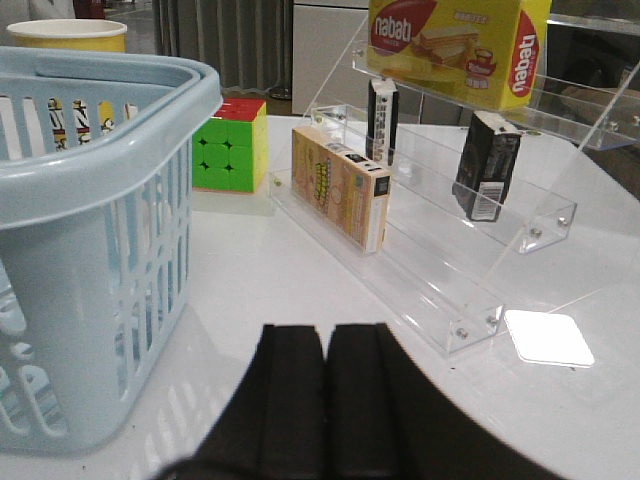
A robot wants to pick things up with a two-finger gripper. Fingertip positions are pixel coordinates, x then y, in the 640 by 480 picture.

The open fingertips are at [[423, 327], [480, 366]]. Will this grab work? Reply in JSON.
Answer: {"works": true}

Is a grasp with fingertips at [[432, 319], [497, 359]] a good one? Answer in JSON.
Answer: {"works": true}

